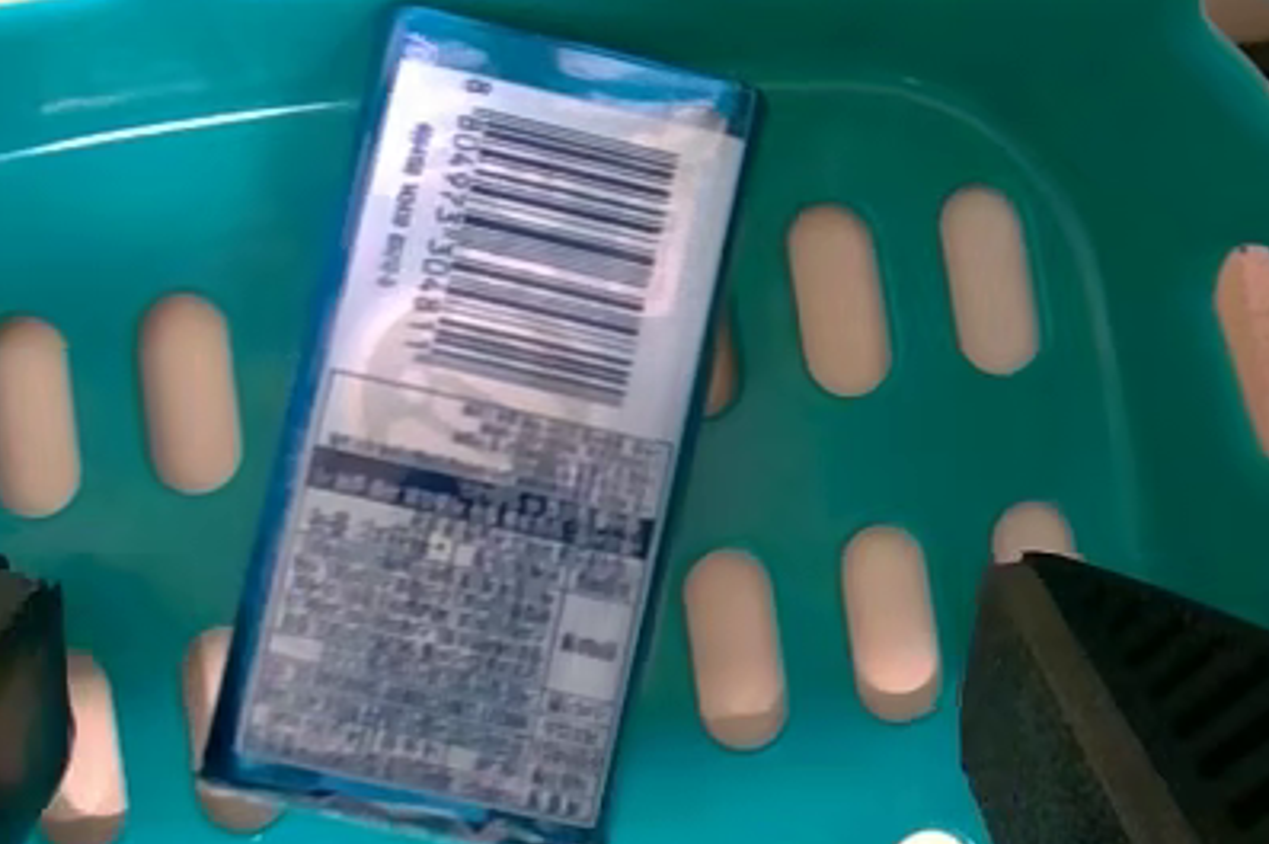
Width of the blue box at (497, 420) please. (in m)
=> 0.037 m
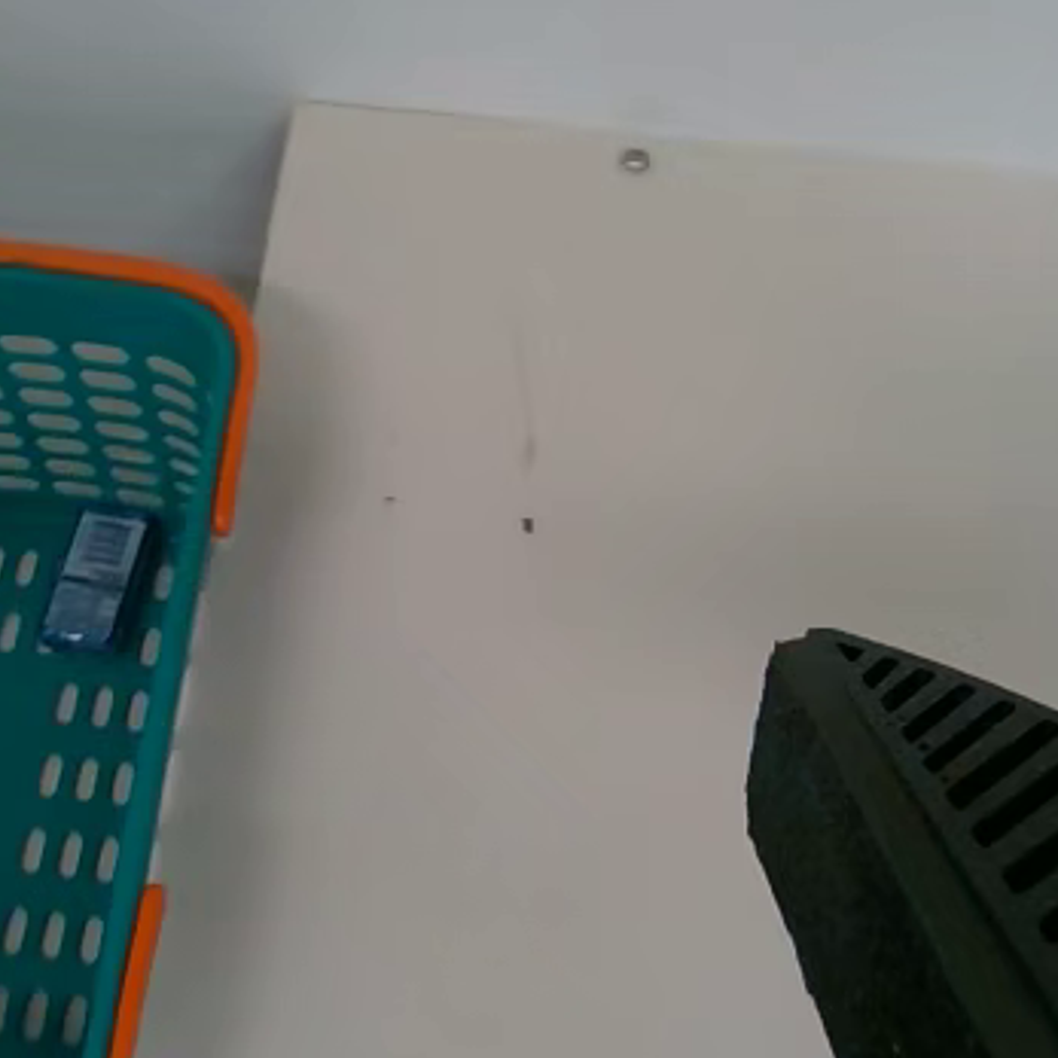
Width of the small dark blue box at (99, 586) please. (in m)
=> 0.044 m
